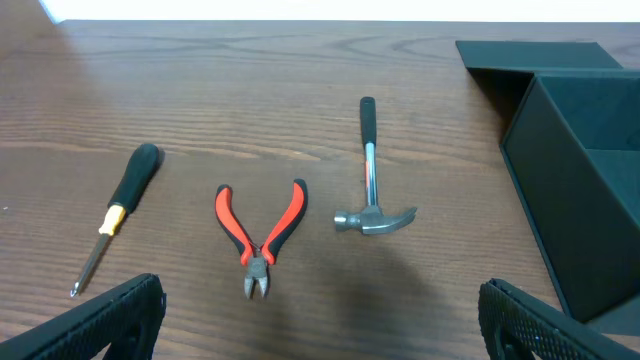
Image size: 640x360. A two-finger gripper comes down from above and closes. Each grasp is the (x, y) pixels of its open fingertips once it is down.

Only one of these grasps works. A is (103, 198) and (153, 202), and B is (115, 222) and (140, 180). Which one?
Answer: A

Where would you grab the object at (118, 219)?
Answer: [[105, 206], [146, 206]]

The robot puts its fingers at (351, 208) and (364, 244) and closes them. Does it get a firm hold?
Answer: Yes

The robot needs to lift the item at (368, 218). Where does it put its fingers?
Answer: [[371, 202], [382, 247]]

